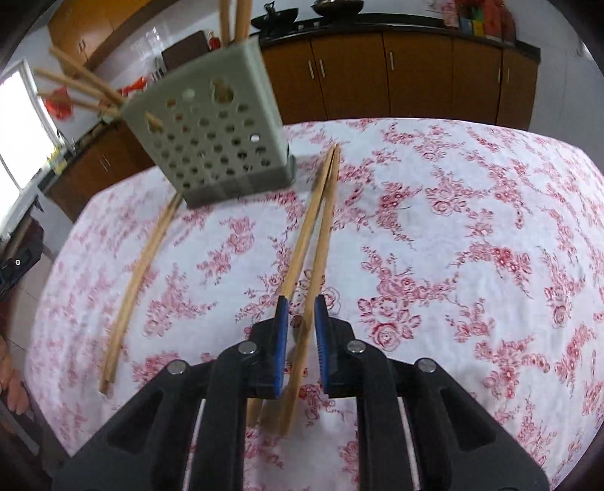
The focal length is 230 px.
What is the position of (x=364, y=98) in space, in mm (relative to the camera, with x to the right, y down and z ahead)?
(356, -837, 1085)

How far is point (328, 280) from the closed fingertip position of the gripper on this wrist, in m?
0.03

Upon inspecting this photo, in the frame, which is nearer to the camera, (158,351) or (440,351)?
(440,351)

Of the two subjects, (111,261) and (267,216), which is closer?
(267,216)

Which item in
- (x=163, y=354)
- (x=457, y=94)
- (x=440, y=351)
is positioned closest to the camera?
(x=440, y=351)

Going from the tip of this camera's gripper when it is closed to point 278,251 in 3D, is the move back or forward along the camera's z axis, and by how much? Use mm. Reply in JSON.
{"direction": "forward", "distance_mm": 48}

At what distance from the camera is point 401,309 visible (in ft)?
0.42

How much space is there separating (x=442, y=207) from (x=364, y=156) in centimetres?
10.1

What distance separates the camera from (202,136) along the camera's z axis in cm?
17.1

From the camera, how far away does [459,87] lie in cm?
87.3

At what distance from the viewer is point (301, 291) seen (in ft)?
0.50

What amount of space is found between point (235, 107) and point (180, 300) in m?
0.16

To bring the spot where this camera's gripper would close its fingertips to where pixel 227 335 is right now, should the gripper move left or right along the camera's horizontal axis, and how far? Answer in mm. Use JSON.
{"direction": "left", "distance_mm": 51}

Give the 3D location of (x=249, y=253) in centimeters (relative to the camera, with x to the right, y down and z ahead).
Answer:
(-4.1, 0.5, 18.2)

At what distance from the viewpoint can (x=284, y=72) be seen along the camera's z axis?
99.4cm

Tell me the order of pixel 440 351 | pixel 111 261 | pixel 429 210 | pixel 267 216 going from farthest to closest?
1. pixel 111 261
2. pixel 267 216
3. pixel 429 210
4. pixel 440 351

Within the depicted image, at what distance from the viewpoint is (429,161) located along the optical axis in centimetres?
20.4

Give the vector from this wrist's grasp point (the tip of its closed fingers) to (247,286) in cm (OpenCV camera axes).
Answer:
(-4.0, -0.7, 3.5)

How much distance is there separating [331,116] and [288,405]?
1.40 m

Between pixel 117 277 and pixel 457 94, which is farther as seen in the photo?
pixel 457 94

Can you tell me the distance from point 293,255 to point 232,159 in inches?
4.23

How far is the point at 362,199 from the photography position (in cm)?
19.1

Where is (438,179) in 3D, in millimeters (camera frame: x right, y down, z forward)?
(131, -64, 187)

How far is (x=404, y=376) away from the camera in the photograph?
67 millimetres

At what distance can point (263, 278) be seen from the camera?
0.17 metres

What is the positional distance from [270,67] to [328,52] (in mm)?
324

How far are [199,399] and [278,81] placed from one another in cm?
137.7
